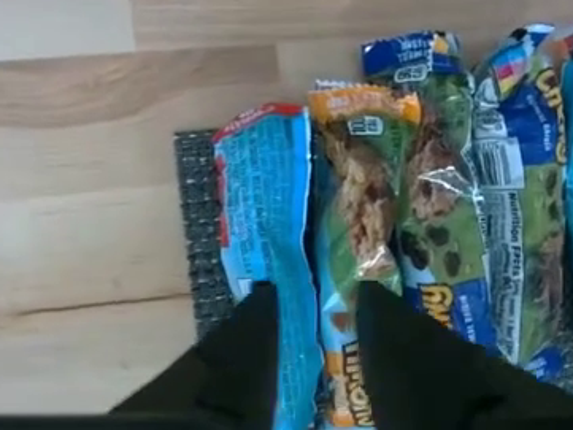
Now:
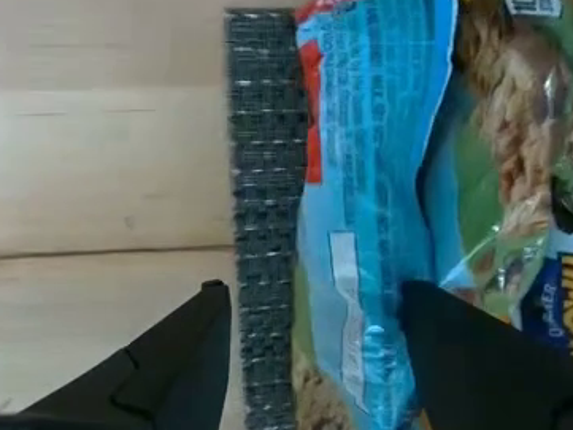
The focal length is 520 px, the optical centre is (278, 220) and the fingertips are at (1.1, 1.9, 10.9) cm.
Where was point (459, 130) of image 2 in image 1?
[330, 206]
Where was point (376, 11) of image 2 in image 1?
[255, 135]
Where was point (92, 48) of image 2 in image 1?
[84, 165]
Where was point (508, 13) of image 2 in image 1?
[349, 133]
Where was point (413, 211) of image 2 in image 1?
[299, 262]
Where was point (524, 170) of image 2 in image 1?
[366, 233]
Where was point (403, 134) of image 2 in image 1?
[281, 211]
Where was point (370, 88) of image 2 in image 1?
[252, 184]
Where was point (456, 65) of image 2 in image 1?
[320, 166]
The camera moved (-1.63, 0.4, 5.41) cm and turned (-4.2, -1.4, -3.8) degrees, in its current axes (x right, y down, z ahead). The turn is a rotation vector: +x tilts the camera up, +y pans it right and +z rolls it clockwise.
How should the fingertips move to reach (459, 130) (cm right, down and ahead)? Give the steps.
Match in image 1: (330, 206)
Lens distortion: small
Without the rotation = (330, 206) rotated by (4.2, 1.4, 3.8) degrees = (345, 172)
Shift in x = 345 - 459 = -114 px
Pixels from centre = 345 - 278 = 67 px
Depth = (focal length * move right - pixels from centre * move ahead) / shift = (520 * (-1.63) - 67 * 5.41) / (-114) = (-847.6 - 362.47) / (-114) = -1210.07 / (-114) = 10.6 cm
Right of the camera = (x - centre x) * depth / focal length = (459 - 278) * 10.6 / 520 = 3.7 cm
Down from the camera = (y - centre y) * depth / focal length = (130 - 220) * 10.6 / 520 = -1.8 cm
From the fingertips = (right, down, depth) - fingertips = (3.7, -1.8, 10.6) - (1.1, 1.9, 10.9) = (2.6, -3.7, -0.3) cm
Is that point where the fingertips would close? no
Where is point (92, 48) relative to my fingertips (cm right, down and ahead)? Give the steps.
Match in image 1: (84, 165)
Lens distortion: small
Without the rotation = (84, 165) rotated by (4.2, 1.4, 3.8) degrees = (102, 114)
Shift in y = 114 - 48 = 66 px
Pixels from centre = 114 - 220 = -106 px
Depth = (focal length * move down - pixels from centre * move ahead) / shift = (520 * 0.4 - (-106) * 5.41) / 66 = (208 - (-573.46)) / 66 = 781.46 / 66 = 11.8 cm
Right of the camera = (x - centre x) * depth / focal length = (92 - 278) * 11.8 / 520 = -4.2 cm
Down from the camera = (y - centre y) * depth / focal length = (48 - 220) * 11.8 / 520 = -3.9 cm
From the fingertips = (right, down, depth) - fingertips = (-4.2, -3.9, 11.8) - (1.1, 1.9, 10.9) = (-5.3, -5.8, 0.9) cm
Is that point where the fingertips would close? no
